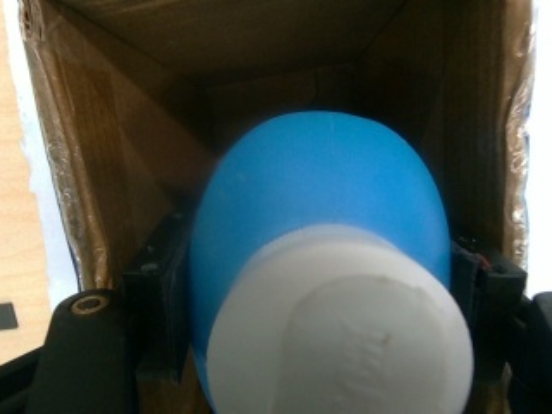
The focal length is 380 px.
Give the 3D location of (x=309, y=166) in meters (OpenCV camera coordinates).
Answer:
(0.006, -0.008, 0.072)

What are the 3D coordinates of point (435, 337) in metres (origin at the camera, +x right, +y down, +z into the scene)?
(0.024, 0.019, 0.056)

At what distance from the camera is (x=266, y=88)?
231 millimetres

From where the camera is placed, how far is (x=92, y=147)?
0.089m

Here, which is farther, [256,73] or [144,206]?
[256,73]

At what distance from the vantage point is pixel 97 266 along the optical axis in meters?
0.072

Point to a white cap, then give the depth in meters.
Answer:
(337, 314), 0.055 meters

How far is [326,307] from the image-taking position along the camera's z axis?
5.5cm

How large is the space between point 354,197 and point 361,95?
157 millimetres

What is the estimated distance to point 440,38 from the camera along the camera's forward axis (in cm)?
10.4

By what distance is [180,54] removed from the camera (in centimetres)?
12.6

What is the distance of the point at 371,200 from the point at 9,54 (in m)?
0.290

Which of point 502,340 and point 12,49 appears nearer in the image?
point 502,340

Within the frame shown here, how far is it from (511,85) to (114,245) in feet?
0.285

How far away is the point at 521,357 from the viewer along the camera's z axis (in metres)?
0.071

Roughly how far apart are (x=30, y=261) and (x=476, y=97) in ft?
1.009

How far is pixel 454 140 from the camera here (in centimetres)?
8.6

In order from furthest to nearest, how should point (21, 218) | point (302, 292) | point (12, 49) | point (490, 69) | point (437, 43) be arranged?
point (21, 218)
point (12, 49)
point (437, 43)
point (490, 69)
point (302, 292)
